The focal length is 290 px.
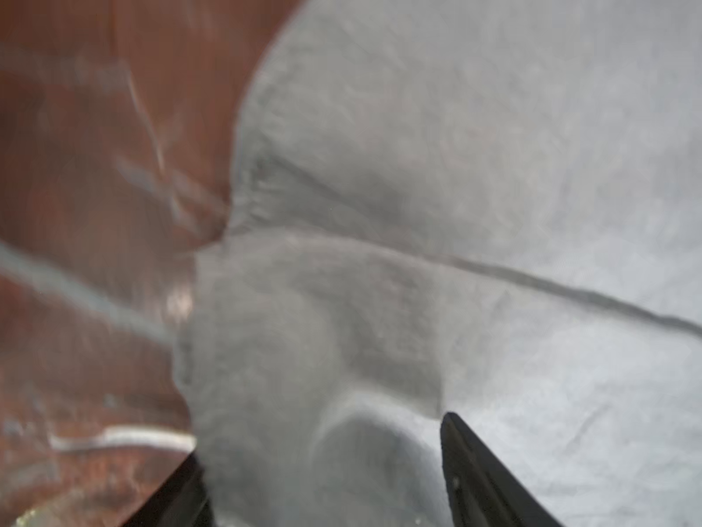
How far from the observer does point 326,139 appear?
7.0 cm

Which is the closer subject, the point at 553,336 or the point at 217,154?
the point at 217,154

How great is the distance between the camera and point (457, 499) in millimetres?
83

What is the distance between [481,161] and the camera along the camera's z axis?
0.08 meters

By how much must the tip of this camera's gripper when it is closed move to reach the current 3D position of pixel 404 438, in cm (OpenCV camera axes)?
(2.3, 0.6, 1.0)

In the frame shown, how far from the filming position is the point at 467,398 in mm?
104

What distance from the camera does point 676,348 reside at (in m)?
0.11

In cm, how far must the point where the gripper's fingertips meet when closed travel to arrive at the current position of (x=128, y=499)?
7.5

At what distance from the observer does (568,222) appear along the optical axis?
87 mm

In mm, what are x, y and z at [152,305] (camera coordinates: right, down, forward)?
(-53, 11, 77)

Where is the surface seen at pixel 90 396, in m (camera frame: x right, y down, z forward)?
(-0.075, 0.036, 0.082)

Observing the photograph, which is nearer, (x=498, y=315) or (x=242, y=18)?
(x=242, y=18)

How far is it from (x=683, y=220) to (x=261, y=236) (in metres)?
0.12

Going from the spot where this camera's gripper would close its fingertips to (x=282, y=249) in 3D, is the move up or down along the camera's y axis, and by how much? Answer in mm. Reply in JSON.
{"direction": "up", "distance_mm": 54}

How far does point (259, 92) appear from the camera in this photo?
2.54 inches

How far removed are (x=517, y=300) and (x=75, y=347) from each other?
128mm

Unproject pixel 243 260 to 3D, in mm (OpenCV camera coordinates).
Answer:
(-28, -1, 76)

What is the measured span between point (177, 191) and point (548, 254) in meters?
0.10

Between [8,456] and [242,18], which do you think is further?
[8,456]

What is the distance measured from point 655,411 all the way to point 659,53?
114 millimetres

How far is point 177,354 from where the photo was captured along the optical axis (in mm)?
82

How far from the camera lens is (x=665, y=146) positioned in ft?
0.27

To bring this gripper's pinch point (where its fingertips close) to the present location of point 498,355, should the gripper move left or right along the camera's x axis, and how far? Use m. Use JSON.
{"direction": "right", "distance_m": 0.054}

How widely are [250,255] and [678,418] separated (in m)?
0.17

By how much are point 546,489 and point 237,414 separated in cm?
12.6
